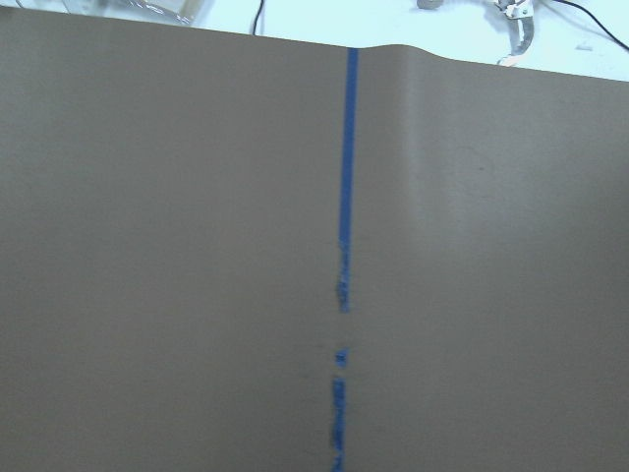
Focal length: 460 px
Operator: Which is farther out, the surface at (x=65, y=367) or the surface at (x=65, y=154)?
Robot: the surface at (x=65, y=154)
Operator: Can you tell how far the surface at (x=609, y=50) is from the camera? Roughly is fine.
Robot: ~60 cm
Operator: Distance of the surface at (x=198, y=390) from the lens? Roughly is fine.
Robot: ~34 cm
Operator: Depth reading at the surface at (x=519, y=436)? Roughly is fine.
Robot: ~34 cm
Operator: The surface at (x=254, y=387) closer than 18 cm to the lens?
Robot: no
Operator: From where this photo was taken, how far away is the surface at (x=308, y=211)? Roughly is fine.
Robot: ~39 cm
